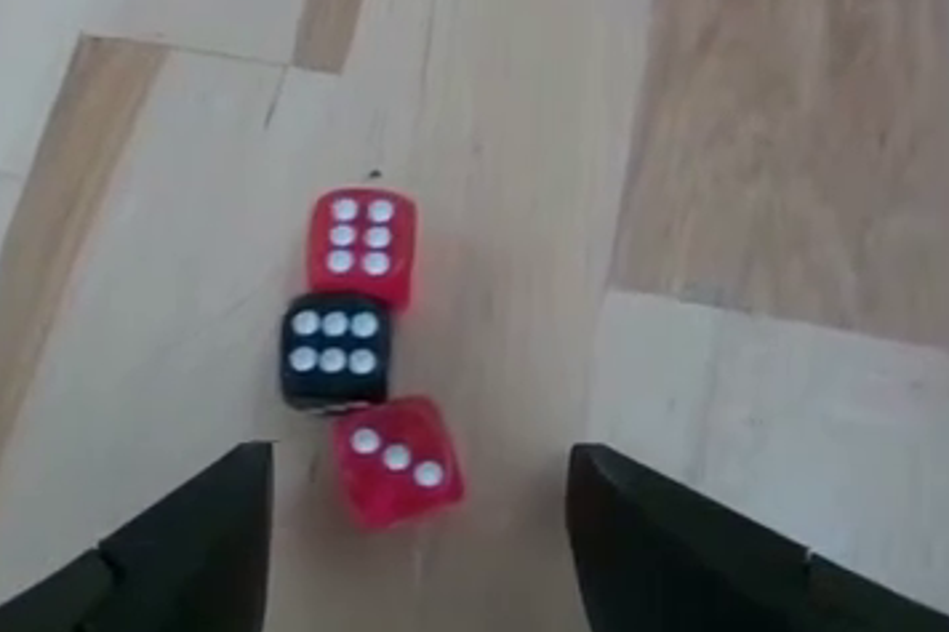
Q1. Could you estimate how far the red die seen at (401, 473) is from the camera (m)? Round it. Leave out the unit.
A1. 0.10

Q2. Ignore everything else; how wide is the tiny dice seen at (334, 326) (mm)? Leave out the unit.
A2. 13

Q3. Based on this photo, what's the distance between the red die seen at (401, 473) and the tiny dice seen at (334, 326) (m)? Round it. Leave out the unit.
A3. 0.02

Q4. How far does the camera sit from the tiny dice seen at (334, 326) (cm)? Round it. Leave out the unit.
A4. 11

